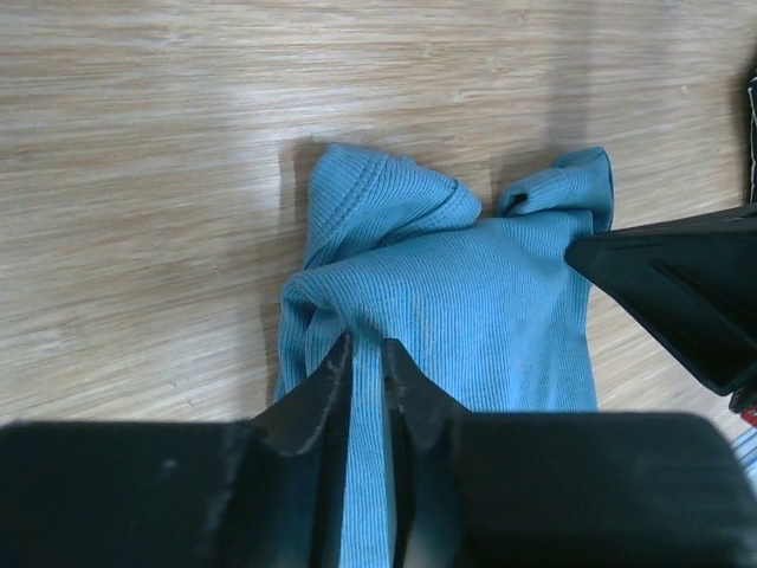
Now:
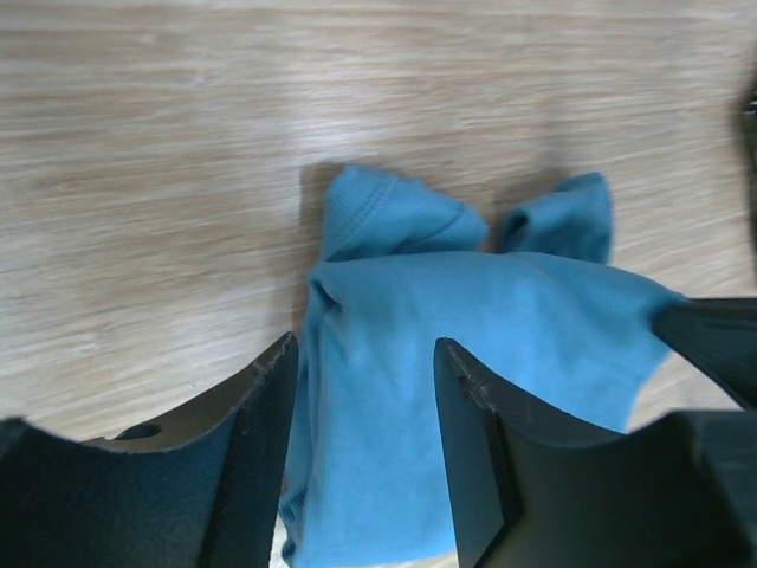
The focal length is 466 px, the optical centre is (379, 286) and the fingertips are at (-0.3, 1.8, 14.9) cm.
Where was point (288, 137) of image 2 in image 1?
[275, 107]
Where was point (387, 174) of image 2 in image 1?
[376, 152]
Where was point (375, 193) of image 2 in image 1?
[366, 173]
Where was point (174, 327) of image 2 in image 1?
[151, 321]
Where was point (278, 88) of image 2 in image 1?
[263, 50]
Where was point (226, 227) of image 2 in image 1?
[207, 209]
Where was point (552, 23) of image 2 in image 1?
out of view
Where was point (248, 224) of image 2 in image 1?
[232, 205]
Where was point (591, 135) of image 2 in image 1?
[594, 110]
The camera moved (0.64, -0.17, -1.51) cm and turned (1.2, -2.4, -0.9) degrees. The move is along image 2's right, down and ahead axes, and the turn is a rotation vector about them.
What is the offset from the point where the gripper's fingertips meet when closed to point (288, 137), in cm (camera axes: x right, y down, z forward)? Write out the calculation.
Same point in image 1: (275, 107)
Lens distortion: small
With the camera's turn undone = (275, 107) rotated by (-1.2, 2.4, 0.9) degrees = (299, 118)
Parallax in y = 118 - 137 = -19 px
Pixels from centre = 118 - 286 = -168 px
Depth = (focal length · move down - pixels from centre · move ahead) / parallax = (466 · (-0.17) - (-168) · (-1.51)) / (-19) = (-79.22 - 253.68) / (-19) = -332.9 / (-19) = 17.5 cm
Right of the camera = (x - centre x) · depth / focal length = (288 - 379) · 17.5 / 466 = -3.4 cm
Down from the camera = (y - centre y) · depth / focal length = (137 - 286) · 17.5 / 466 = -5.6 cm
Offset = (right, down, depth) - fingertips = (-3.4, -5.6, 17.5) - (-0.3, 1.8, 14.9) = (-3.1, -7.4, 2.6) cm
Would the fingertips close on that exact spot? no
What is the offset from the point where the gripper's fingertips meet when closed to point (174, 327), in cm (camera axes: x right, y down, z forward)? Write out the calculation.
Same point in image 1: (151, 321)
Lens distortion: small
With the camera's turn undone = (151, 321) rotated by (-1.2, 2.4, 0.9) degrees = (174, 327)
Parallax in x = 174 - 174 = 0 px, too small to triangulate
Depth ≈ 17.1 cm
Right of the camera = (x - centre x) · depth / focal length = (174 - 379) · 17.1 / 466 = -7.5 cm
Down from the camera = (y - centre y) · depth / focal length = (327 - 286) · 17.1 / 466 = 1.5 cm
Offset = (right, down, depth) - fingertips = (-7.5, 1.5, 17.1) - (-0.3, 1.8, 14.9) = (-7.2, -0.3, 2.2) cm
Would the fingertips close on that exact spot? no
